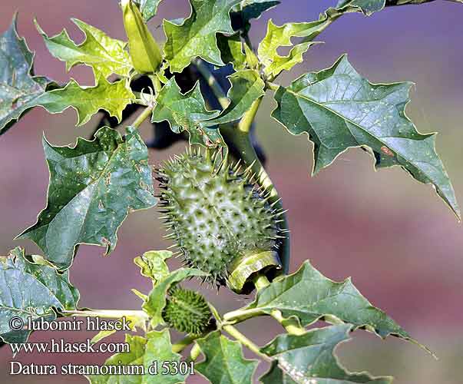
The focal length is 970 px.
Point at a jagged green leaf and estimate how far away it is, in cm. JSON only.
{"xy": [361, 124], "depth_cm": 31.4}
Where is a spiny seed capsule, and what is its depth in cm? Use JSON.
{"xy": [219, 218], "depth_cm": 31.4}
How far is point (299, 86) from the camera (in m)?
0.329
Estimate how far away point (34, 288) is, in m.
0.333
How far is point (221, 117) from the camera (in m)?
0.303
